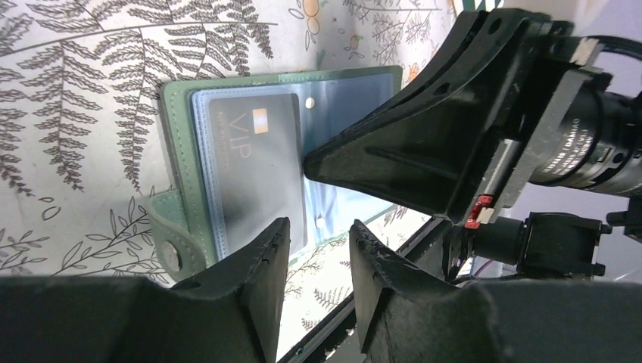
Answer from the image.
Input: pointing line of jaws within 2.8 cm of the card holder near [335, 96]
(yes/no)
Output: yes
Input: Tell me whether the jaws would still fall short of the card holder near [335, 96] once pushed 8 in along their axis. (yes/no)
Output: no
